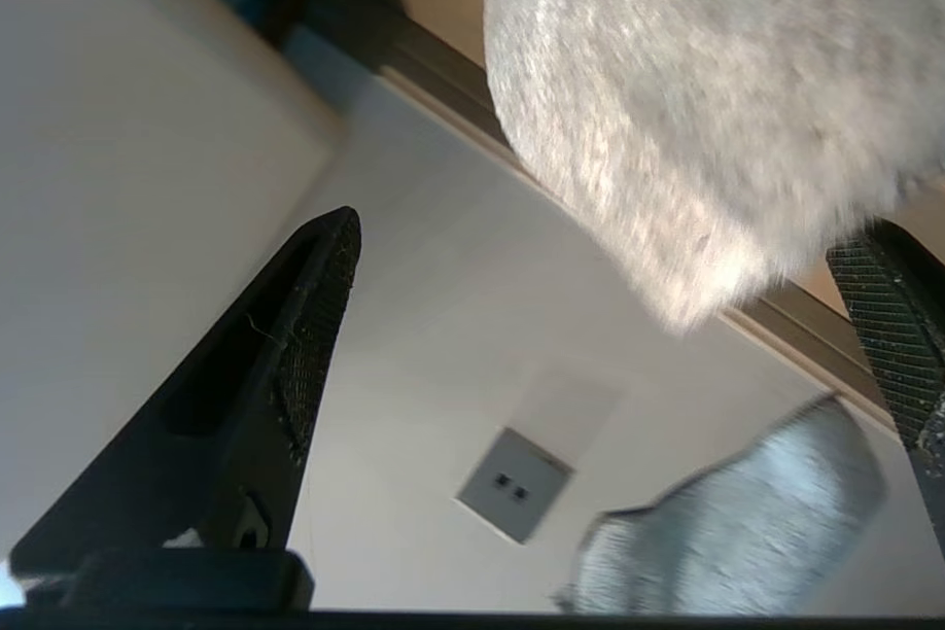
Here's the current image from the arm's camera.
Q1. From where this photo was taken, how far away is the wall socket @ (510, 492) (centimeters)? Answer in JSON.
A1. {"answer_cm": 69.6}

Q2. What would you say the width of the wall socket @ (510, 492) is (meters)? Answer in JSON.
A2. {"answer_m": 0.085}

